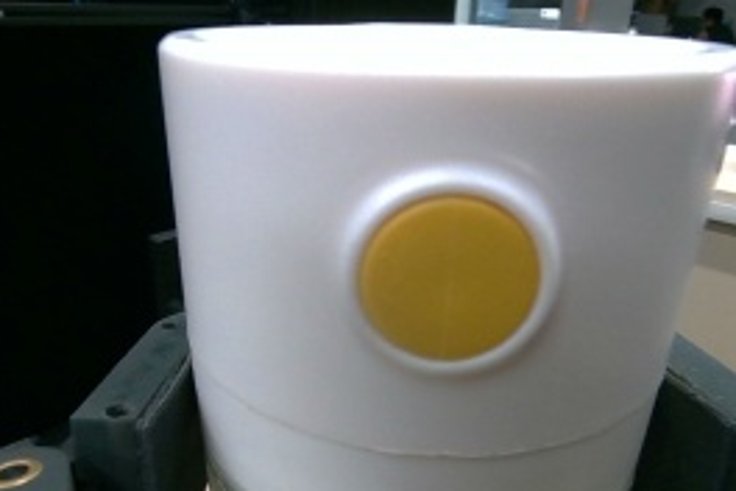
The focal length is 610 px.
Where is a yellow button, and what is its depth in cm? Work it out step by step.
Position in the image: (450, 274)
Edge pixels: (386, 339), (511, 215)
Size in pixels = √((511 - 386)² + (339 - 215)²) = 176 px
Actual size ≈ 1.5 cm
Distance from the camera = focal length · actual size / size in pixels = 610 · 1.5 / 176 = 5.2 cm
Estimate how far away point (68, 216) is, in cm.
130.5
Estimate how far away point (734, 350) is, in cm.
138.9
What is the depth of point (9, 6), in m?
1.106
